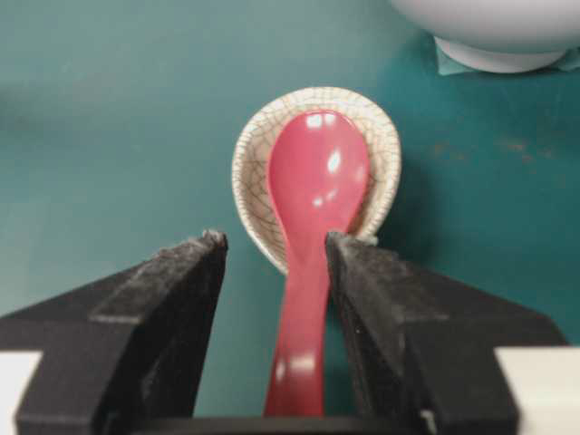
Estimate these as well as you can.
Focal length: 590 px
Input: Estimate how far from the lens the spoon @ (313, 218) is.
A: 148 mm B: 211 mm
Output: B: 211 mm
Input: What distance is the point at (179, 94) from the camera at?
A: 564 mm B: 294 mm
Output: B: 294 mm
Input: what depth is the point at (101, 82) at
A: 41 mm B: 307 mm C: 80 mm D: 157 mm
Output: B: 307 mm
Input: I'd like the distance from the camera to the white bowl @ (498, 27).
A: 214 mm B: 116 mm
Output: A: 214 mm
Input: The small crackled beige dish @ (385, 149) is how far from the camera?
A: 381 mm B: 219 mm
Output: B: 219 mm
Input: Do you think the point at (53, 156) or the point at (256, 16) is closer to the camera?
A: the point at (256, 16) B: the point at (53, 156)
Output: B: the point at (53, 156)
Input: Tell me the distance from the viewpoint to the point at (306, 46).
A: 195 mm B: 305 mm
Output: B: 305 mm
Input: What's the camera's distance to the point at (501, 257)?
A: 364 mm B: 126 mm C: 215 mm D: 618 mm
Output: C: 215 mm
